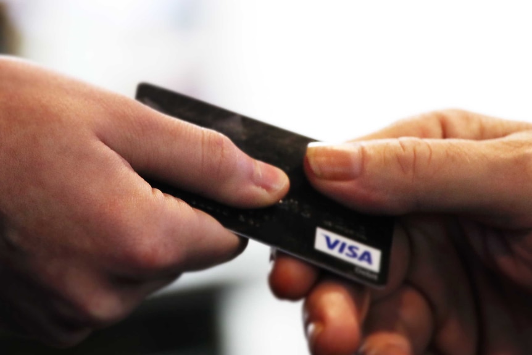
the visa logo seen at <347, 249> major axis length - 0.8 inches
